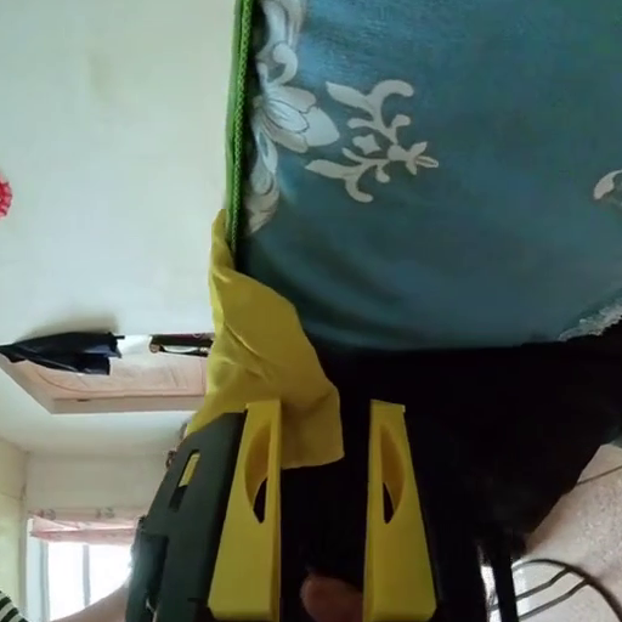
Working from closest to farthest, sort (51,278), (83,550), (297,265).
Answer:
(297,265) < (51,278) < (83,550)

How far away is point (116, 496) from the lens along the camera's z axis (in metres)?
3.318

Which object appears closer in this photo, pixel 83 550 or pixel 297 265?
pixel 297 265

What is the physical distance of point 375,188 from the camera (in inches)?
6.49

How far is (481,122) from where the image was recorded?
0.423 ft

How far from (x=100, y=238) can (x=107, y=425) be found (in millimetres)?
2426

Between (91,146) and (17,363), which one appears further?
(17,363)

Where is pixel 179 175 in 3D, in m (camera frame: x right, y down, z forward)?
(-0.551, -0.602, 1.397)

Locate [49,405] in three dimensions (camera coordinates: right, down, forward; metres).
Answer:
(-2.592, 0.735, 2.716)

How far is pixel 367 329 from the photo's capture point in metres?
0.250

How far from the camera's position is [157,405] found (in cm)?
298.8

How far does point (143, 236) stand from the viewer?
62.71 inches

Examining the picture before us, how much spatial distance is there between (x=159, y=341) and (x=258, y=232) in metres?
2.270

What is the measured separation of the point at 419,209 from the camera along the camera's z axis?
16.9 cm

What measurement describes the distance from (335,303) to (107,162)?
1499mm

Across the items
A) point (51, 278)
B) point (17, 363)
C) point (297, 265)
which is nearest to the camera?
point (297, 265)

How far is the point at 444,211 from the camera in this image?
6.63 inches

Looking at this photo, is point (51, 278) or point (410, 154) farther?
point (51, 278)

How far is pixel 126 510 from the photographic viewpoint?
10.594 feet

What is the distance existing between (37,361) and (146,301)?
3.418 ft

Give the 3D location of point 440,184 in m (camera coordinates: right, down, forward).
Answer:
(0.060, -0.063, 0.156)

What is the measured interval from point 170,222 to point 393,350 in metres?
1.552

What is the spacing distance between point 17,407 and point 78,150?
2857mm
